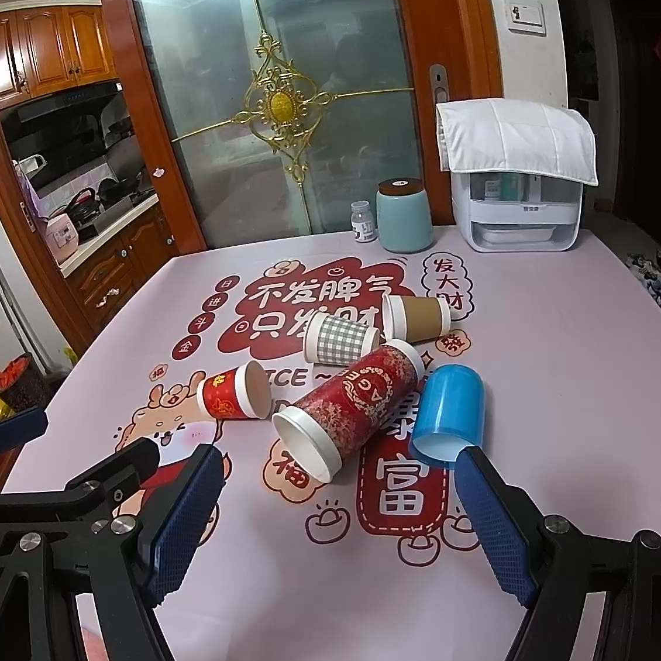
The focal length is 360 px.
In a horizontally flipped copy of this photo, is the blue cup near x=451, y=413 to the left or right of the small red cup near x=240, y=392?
left
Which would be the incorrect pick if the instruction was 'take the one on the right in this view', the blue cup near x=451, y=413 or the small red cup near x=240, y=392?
the small red cup
